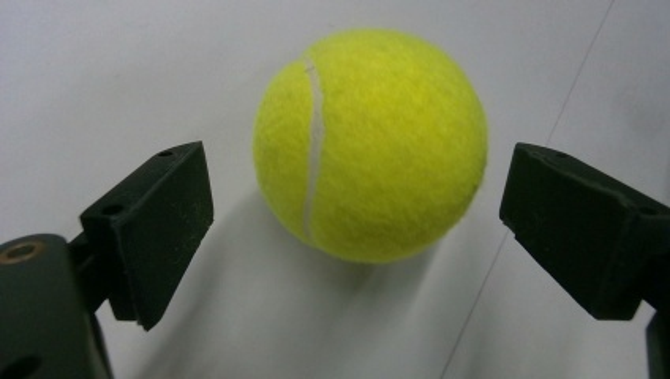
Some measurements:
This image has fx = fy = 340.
(1) When you look at this picture and think about how far things are from the camera, which would you say is nearer, the spot at <575, 78> or the spot at <139, 226>? Format: JSON
Solution: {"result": "spot at <139, 226>"}
(2) Please estimate how far the spot at <353, 177> lies from the spot at <139, 226>. Give it in centimetres. Format: JSON
Solution: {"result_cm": 4.3}
(3) How long would a straight line from the spot at <544, 319> to the spot at <639, 150> be (centimetres)? Format: JSON
Solution: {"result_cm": 11.5}
(4) what is distance between the spot at <157, 291> and the spot at <575, 78>
Give it in centimetres. Format: JSON
Solution: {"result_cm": 22.5}
(5) camera distance: the spot at <544, 319> less than the spot at <353, 177>? Format: JSON
Solution: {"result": false}
(6) Along the viewing direction, how far away is the spot at <639, 150> (centimetres)? Format: JSON
Solution: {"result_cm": 17.5}
(7) Relative to the camera, is the spot at <637, 354> farther off than the spot at <157, 291>? Format: JSON
Solution: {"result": true}
